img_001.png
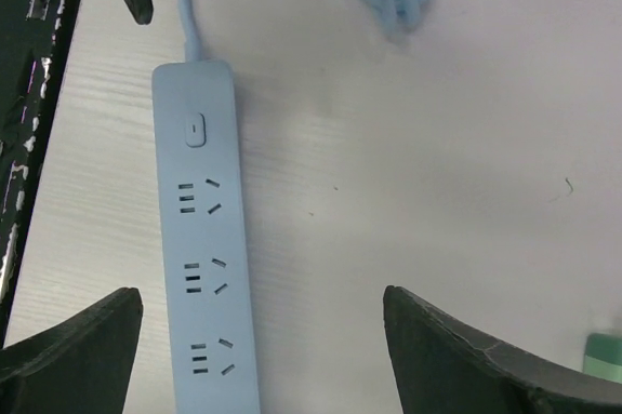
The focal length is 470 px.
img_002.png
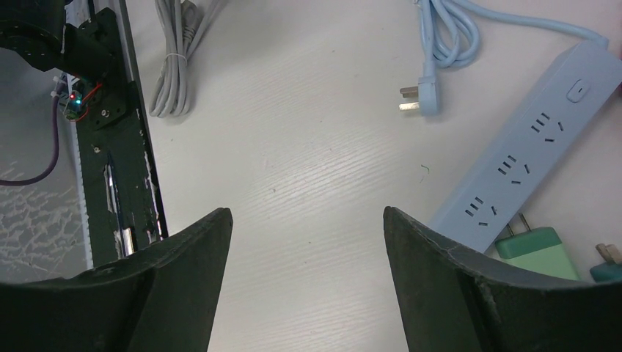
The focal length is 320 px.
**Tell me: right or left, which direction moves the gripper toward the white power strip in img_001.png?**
left

